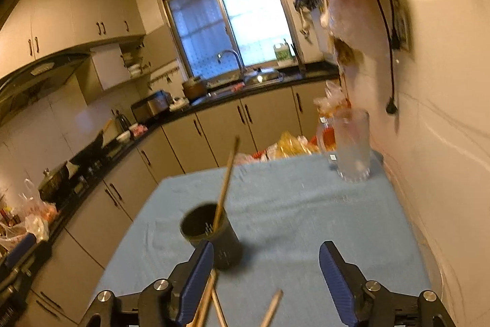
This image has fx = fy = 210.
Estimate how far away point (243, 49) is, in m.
1.661
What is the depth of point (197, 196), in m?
0.558
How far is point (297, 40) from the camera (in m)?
1.455
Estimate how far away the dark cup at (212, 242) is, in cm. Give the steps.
Real size ≈ 12.1 cm
Endpoints: (196, 206), (225, 269)
Apparent size = sqrt((225 - 196)^2 + (269 - 206)^2) = 69 px
Distance = focal length * real size / apparent size = 210 * 12.1 / 69 = 36.8 cm
